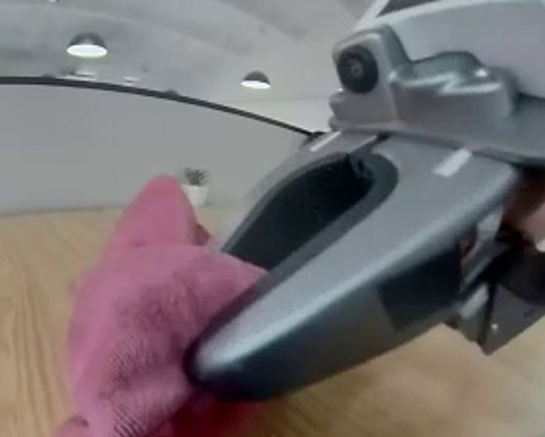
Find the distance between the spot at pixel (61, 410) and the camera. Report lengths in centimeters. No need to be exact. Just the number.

9

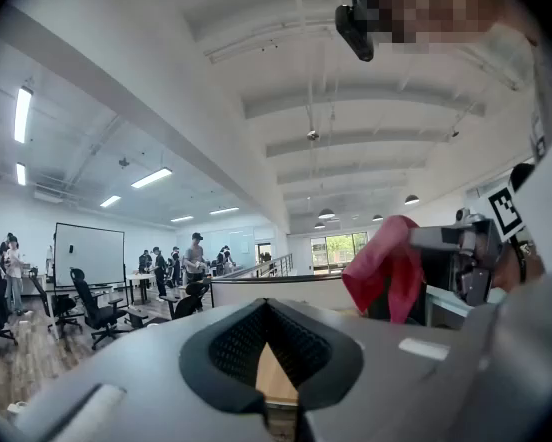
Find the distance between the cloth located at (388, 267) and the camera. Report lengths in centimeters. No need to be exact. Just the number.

20

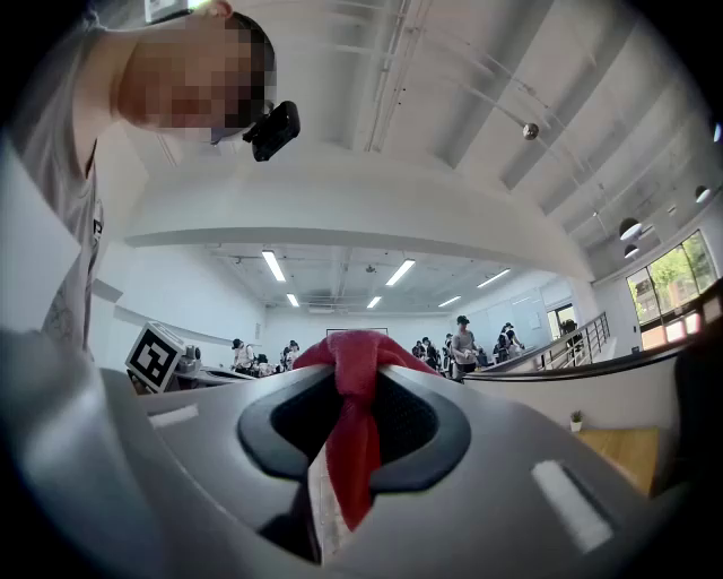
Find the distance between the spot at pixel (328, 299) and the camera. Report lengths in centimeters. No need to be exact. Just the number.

583

